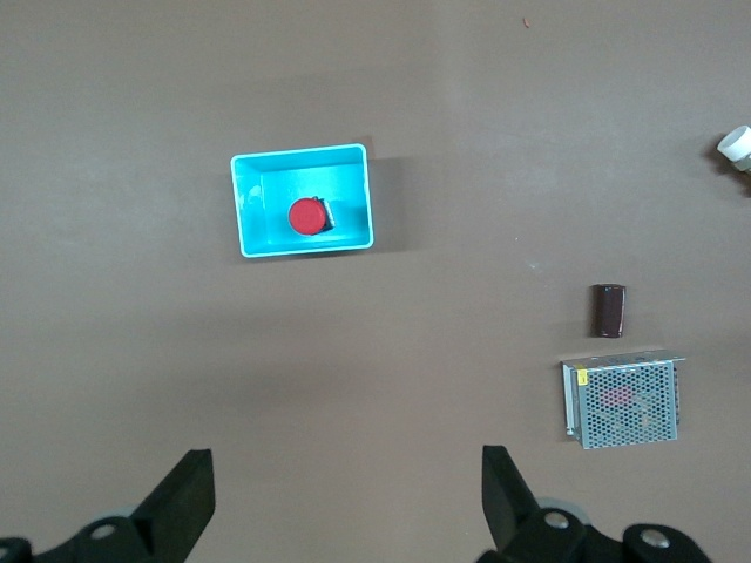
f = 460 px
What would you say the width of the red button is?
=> Close to 3.8 cm.
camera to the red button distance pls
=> Approximately 47.6 cm.
